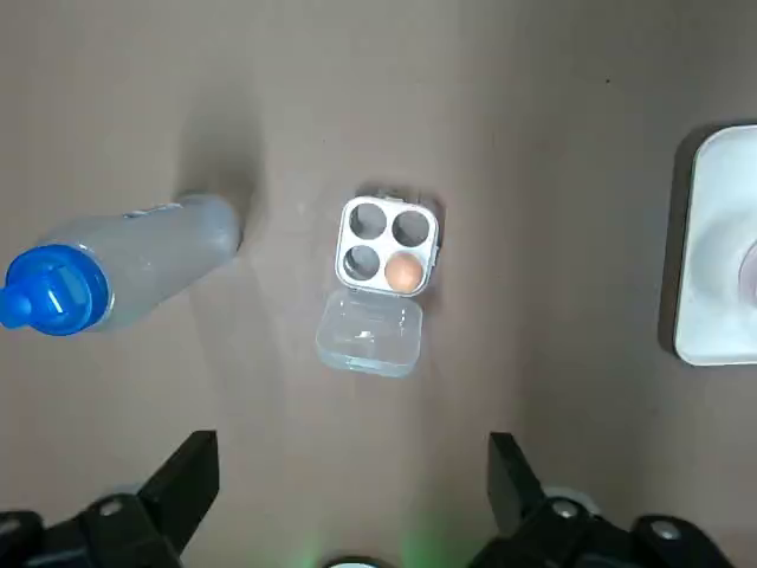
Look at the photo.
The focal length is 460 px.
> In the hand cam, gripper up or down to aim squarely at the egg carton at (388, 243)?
up
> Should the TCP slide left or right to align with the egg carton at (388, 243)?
right
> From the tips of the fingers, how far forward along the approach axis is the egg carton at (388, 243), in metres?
0.355 m
